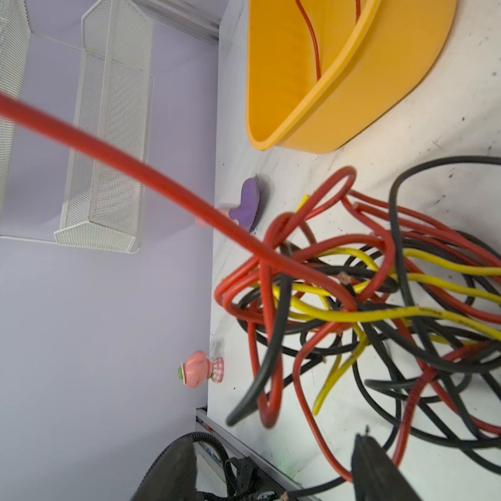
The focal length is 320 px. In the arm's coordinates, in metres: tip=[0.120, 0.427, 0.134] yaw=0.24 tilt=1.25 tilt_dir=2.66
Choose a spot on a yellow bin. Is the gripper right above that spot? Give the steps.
Yellow bin: at (378, 53)
Going straight down, the gripper lands at: (470, 419)
Gap right in the image ≈ -0.011 m
Gap up in the image ≈ 0.167 m
Image right, in the arm's axes = (cos(yaw), sin(yaw)) = (cos(0.24), sin(0.24)) = (0.971, 0.238)
Image up, in the arm's axes = (-sin(yaw), cos(yaw)) = (-0.238, 0.971)
Move = gap right · image right + gap up · image up = -0.011 · (0.971, 0.238) + 0.167 · (-0.238, 0.971) = (-0.050, 0.160) m
Goal = tip + move = (0.120, 0.427) + (-0.050, 0.160) = (0.070, 0.587) m
Distance to move = √((-0.050)² + 0.160²) = 0.168 m
Lined up (within 0.02 m)? 0.168 ≥ 0.02, so no
